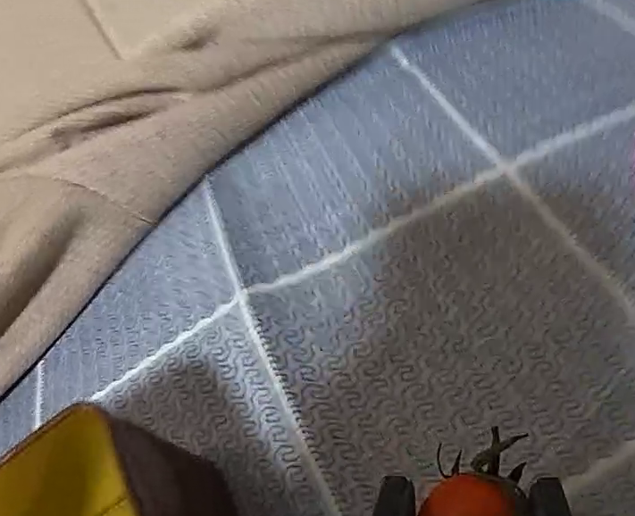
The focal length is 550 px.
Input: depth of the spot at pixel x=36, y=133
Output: 28.3 cm
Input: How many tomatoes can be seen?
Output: One.
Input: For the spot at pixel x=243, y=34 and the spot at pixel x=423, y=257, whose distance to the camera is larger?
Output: The spot at pixel x=243, y=34
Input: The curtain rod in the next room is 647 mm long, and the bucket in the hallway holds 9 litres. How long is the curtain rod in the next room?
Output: The curtain rod is 647 mm long.
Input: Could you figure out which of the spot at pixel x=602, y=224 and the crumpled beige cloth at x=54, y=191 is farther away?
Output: The crumpled beige cloth at x=54, y=191
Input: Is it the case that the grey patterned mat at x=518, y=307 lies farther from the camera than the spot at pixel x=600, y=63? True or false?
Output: False
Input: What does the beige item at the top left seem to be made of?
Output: Soft fabric.
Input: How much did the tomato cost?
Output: Can't tell from the photo.
